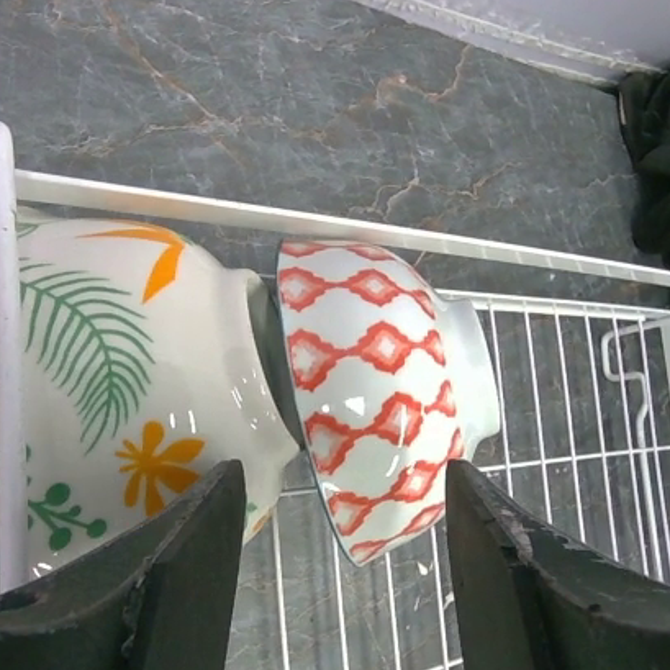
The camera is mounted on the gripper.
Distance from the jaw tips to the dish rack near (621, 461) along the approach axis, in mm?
165 mm
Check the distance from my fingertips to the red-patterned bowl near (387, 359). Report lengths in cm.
4.2 cm
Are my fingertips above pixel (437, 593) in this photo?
yes
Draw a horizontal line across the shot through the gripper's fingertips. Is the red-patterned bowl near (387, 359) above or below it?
above
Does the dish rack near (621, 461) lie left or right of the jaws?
right
